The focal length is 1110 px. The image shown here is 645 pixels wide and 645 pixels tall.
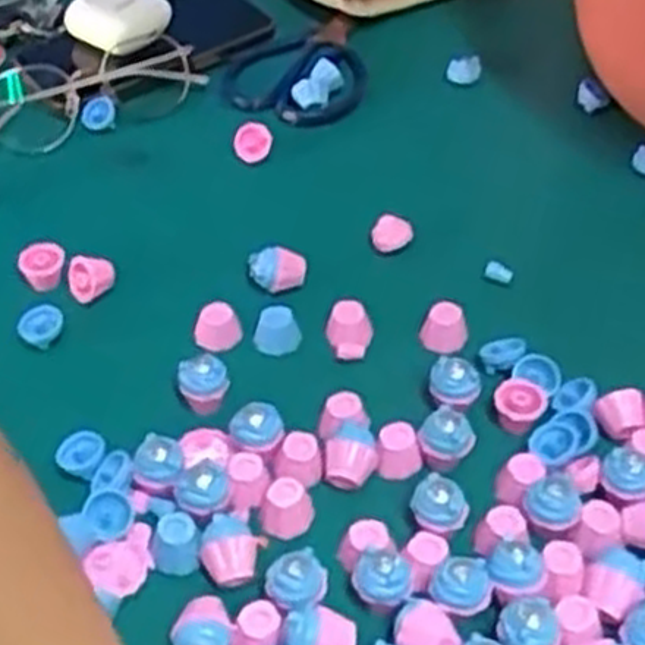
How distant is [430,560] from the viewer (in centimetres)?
39.7

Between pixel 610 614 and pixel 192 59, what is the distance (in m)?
0.385

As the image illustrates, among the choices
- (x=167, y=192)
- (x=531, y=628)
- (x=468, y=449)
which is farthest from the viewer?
(x=167, y=192)

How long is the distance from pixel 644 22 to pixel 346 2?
19.6 cm

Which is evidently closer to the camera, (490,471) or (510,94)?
(490,471)

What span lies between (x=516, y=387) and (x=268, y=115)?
0.771ft

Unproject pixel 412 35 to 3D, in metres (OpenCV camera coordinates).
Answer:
(0.054, -0.172, 0.654)

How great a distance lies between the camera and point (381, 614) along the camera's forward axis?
38.9 centimetres

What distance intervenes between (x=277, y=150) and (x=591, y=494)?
26.1 cm

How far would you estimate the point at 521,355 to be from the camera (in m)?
0.465

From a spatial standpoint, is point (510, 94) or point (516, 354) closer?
point (516, 354)

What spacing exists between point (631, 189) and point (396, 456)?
22.1 centimetres

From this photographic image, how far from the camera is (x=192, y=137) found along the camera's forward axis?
0.587 metres

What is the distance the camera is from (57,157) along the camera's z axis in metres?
0.587

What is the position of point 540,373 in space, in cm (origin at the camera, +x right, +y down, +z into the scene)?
(9.0, 2.1, 46.2)

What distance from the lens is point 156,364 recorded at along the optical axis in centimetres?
48.9

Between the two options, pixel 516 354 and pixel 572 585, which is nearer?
pixel 572 585

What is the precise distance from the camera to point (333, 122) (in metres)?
0.596

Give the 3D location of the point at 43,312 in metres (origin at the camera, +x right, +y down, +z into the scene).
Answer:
(-0.122, -0.004, 0.480)

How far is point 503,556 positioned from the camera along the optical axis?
1.270ft

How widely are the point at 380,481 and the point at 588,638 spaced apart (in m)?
0.096

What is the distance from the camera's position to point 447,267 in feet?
1.684

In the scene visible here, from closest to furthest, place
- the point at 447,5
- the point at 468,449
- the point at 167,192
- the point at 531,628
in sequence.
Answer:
the point at 531,628 < the point at 468,449 < the point at 167,192 < the point at 447,5
